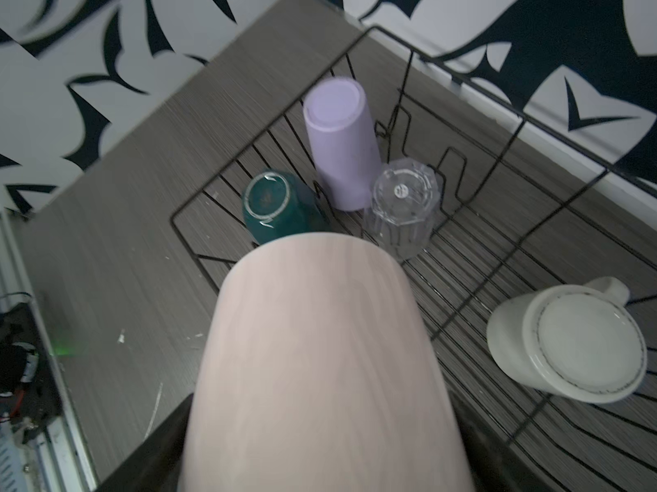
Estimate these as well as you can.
The pink mug near 319,361 appears at a camera distance of 6 cm.
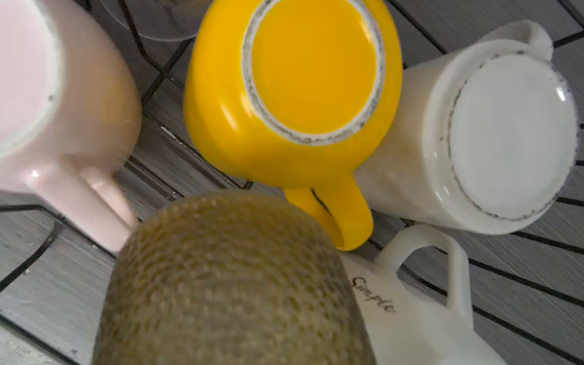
The yellow mug near 297,84 appears at a camera distance of 12 cm.
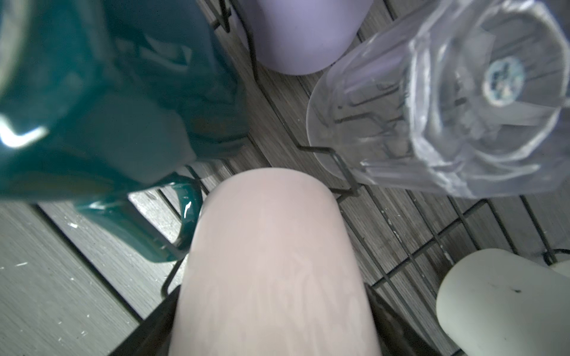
Pixel 439,122 appears at a camera distance of 6 cm.
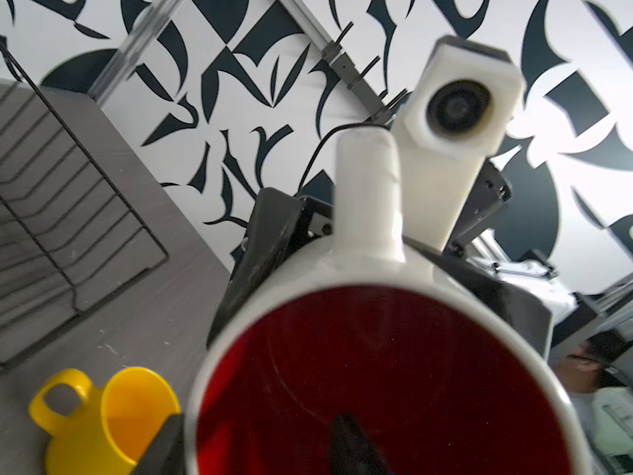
Pixel 23,399 appears at a camera distance of 29 cm.
